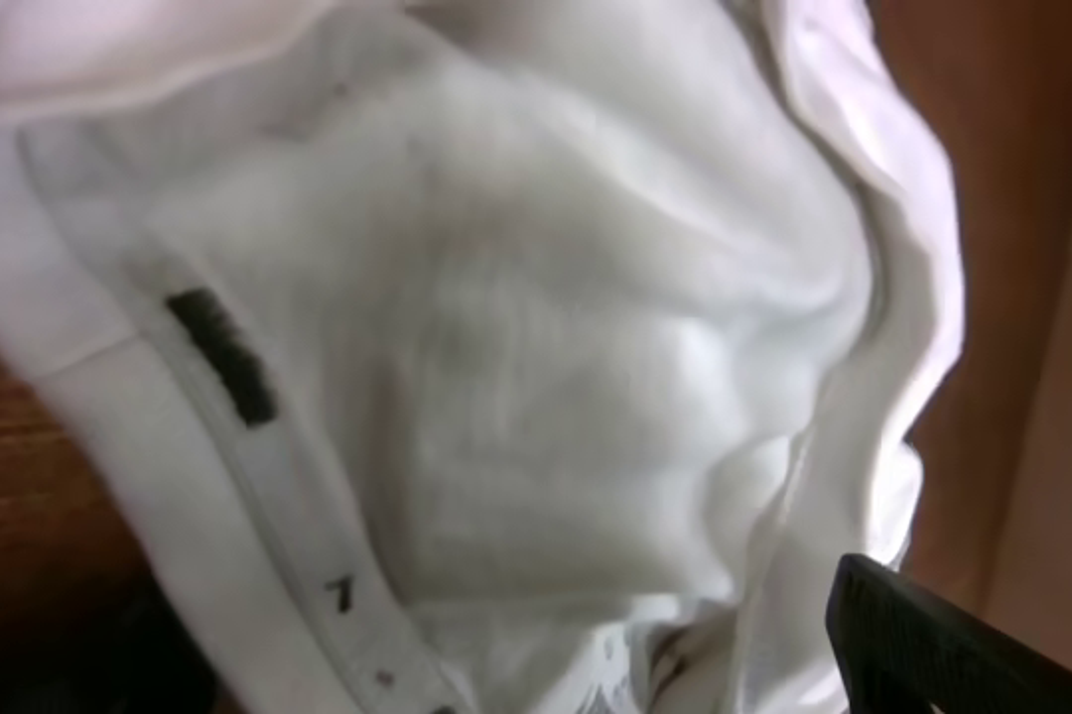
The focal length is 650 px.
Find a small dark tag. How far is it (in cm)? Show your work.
Pixel: (221, 357)
Edges: (185, 293), (269, 420)
Span in the image = √((269 − 185)² + (420 − 293)²) = 152 px
True span ≈ 2.0 cm
Distance from the camera = focal length × true span ÷ span in the image = 650 × 2.0 ÷ 152 = 8.6 cm
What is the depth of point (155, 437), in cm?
7.9
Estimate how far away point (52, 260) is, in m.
0.073
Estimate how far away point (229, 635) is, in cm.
8.6
